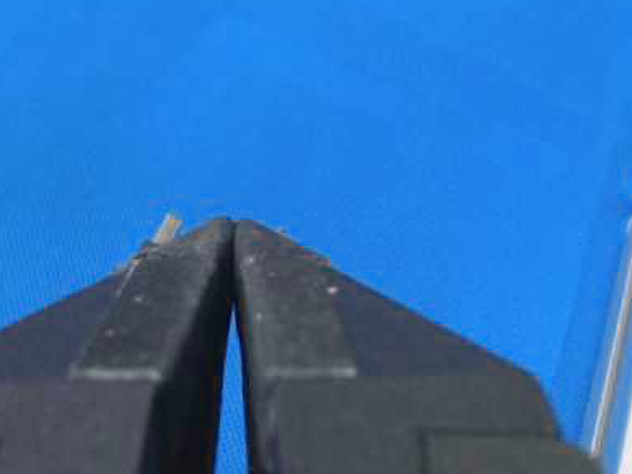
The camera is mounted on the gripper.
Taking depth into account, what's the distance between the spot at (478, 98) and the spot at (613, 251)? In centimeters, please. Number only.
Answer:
6.9
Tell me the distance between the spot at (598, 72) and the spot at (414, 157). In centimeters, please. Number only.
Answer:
9.3
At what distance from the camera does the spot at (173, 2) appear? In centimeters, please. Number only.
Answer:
35.3
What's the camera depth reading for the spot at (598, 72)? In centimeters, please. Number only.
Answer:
38.5
